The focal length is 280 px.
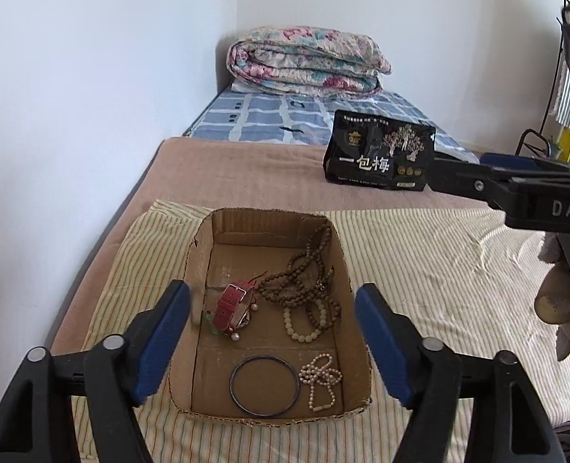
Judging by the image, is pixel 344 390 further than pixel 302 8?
No

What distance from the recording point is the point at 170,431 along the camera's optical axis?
0.208 m

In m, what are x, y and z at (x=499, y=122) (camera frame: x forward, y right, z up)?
(1.664, 1.725, 0.820)

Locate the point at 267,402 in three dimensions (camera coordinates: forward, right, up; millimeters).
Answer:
(248, -16, -171)

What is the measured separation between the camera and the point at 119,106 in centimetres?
40.8

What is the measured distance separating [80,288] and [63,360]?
1.071 feet

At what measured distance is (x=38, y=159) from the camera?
0.777 feet

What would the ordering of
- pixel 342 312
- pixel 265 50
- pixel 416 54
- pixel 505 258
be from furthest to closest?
1. pixel 416 54
2. pixel 265 50
3. pixel 505 258
4. pixel 342 312

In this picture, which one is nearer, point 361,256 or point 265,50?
point 361,256

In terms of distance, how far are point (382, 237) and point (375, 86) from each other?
1.013 meters

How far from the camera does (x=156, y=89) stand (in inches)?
21.60

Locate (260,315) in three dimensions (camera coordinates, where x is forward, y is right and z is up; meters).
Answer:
(0.326, -0.028, -0.099)

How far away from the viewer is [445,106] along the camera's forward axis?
5.383 ft

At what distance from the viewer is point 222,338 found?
11.67 inches

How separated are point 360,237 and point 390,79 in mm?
1567

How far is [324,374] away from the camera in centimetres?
26.6

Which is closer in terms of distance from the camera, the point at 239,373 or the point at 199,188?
the point at 239,373

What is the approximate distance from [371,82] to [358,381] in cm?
127.9

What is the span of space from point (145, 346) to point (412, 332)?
0.084 meters

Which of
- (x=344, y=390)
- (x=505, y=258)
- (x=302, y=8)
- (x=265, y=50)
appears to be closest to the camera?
(x=344, y=390)

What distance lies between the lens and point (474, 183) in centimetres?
11.7

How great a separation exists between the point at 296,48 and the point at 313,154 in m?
0.685

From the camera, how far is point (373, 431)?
0.230 meters
